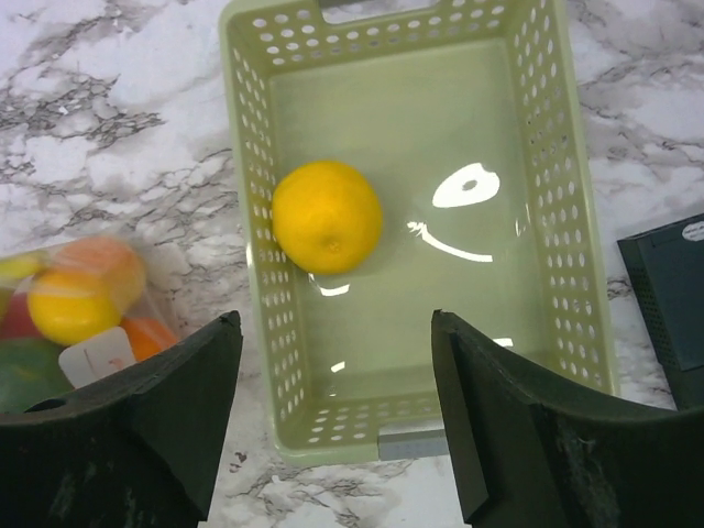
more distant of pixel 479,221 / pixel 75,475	pixel 479,221
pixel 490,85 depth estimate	336 millimeters
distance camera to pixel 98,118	363 millimeters
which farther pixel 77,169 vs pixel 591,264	pixel 77,169
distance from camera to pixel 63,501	60 millimeters
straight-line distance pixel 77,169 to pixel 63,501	380 millimeters
